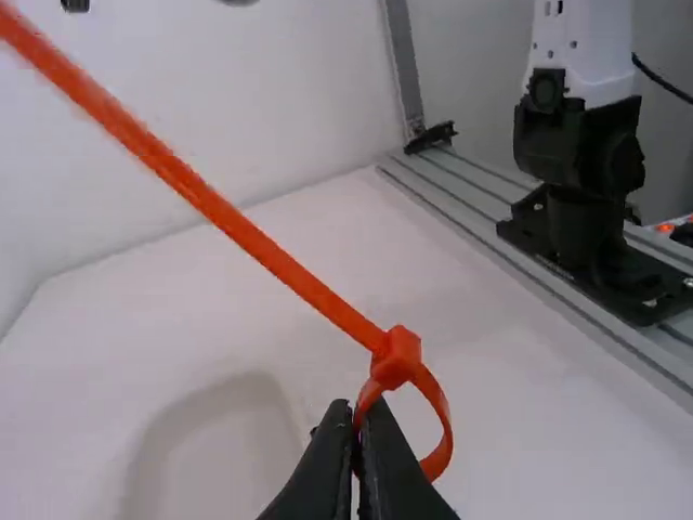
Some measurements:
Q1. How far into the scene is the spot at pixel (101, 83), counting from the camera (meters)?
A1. Approximately 0.690 metres.

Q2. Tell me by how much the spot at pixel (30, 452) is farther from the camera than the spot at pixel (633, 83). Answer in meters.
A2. Approximately 0.109 metres.

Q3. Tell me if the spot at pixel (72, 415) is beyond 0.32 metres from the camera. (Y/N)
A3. Y.

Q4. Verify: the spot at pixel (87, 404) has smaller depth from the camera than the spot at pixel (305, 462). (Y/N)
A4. N.

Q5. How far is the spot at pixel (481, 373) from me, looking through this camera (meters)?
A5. Approximately 0.368 metres.

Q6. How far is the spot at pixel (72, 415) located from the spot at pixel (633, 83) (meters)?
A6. Approximately 0.606 metres.

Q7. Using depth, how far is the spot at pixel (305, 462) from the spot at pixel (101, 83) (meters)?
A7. Approximately 0.818 metres.

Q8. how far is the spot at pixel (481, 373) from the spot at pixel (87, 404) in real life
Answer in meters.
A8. Approximately 0.419 metres.

